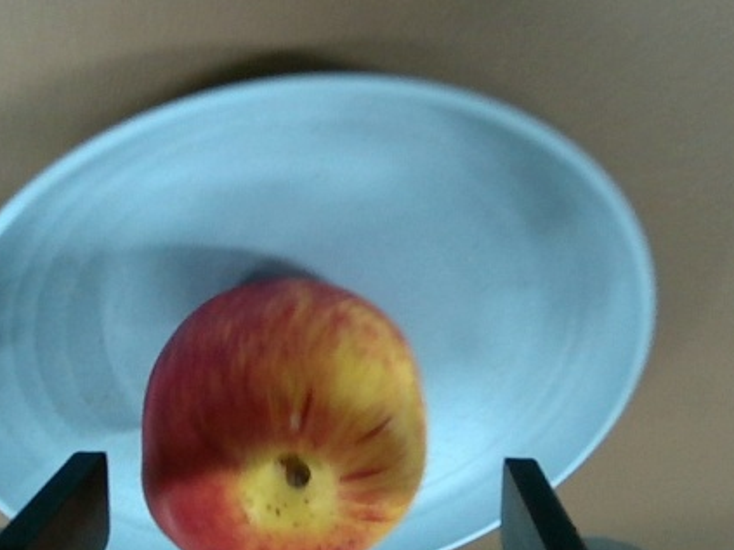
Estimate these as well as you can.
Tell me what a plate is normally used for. A plate is normally used for serving or holding food.
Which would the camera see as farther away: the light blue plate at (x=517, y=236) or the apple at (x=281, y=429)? The light blue plate is further away.
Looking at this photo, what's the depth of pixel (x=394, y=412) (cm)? Close to 15.4 cm.
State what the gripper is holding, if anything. The gripper isn't holding anything.
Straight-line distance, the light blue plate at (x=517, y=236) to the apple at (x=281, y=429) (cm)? Around 8.8 cm.
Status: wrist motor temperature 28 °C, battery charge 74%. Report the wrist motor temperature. The wrist motor temperature is 28 °C.
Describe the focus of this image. The image is somewhat soft and blurry.
